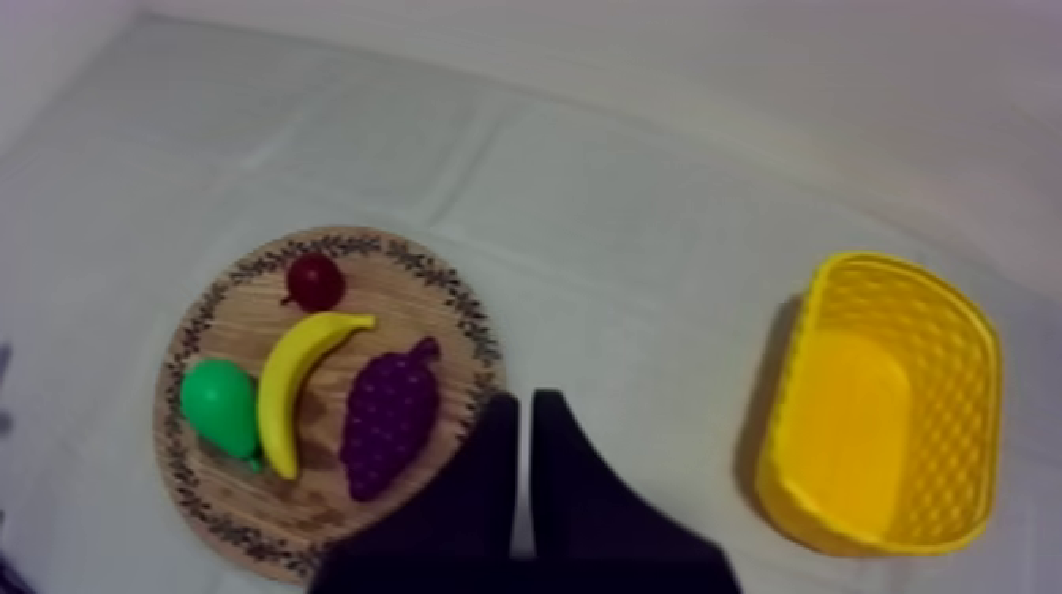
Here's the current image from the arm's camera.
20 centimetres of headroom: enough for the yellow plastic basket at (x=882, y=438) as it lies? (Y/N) Y.
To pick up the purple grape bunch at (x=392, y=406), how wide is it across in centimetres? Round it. 6 centimetres.
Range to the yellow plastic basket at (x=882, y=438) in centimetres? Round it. 46 centimetres.
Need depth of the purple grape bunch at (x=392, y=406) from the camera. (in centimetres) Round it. 42 centimetres.
